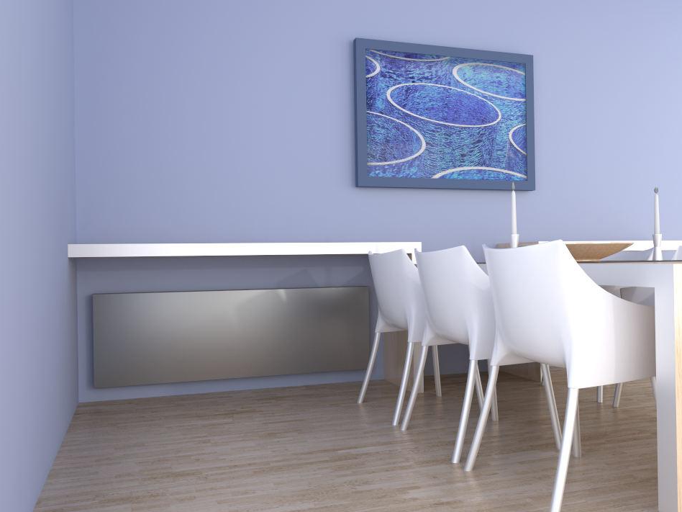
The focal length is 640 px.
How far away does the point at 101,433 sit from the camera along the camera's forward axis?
280 centimetres

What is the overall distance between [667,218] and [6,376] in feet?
14.8

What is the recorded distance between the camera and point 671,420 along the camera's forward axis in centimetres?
175

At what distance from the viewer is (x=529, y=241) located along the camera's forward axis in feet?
14.2

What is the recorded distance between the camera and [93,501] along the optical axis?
6.55 feet

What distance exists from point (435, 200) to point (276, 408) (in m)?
1.71

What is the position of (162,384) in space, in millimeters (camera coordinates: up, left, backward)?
(-718, 1002, -3577)

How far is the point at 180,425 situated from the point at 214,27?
7.32ft

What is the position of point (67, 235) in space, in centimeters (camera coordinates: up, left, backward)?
(10, 129, -303)

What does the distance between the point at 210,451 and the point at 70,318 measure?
3.53 ft

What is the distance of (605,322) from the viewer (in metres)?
1.86

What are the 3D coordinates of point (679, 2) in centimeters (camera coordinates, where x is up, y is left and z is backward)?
(188, -251, -473)

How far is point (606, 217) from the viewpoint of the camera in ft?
14.8

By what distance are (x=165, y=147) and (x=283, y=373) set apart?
145cm

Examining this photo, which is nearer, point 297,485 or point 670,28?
point 297,485

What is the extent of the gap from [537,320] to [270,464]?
110 cm

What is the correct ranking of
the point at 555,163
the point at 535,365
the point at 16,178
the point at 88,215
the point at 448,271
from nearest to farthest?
the point at 16,178 → the point at 448,271 → the point at 88,215 → the point at 535,365 → the point at 555,163

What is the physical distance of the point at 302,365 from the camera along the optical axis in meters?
3.74

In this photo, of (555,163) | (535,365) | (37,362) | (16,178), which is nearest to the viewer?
(16,178)

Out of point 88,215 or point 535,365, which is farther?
point 535,365

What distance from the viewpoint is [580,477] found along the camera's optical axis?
7.01 feet

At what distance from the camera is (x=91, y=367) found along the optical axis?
3.47 meters

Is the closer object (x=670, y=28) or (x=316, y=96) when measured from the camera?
(x=316, y=96)
